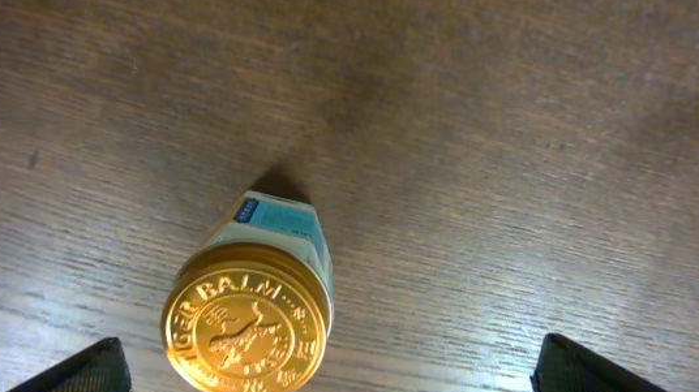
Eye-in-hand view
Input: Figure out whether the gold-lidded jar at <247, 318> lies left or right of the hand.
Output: Left for the gold-lidded jar at <247, 318>.
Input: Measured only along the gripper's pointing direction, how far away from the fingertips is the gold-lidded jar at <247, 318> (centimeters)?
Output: I'd say 0.5 centimeters.
